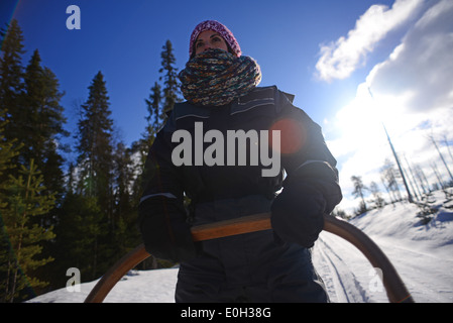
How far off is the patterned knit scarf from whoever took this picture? The depth is 0.911 m.
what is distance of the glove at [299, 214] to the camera 0.617 m.
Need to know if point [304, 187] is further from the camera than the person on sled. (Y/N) N
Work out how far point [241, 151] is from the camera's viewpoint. 0.831 m or so.
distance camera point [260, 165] Roughly 0.824 m from the viewpoint.
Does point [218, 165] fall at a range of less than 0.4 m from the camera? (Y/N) N
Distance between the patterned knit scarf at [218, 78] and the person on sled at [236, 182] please approx 0.383 m
